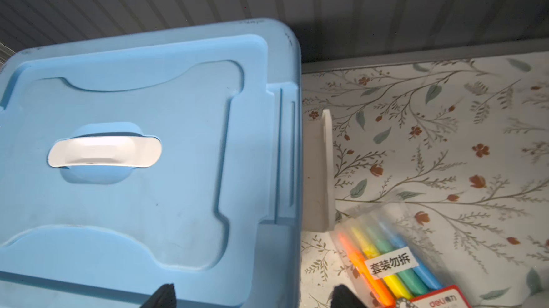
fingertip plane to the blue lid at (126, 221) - 2.4 in
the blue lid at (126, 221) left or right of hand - left
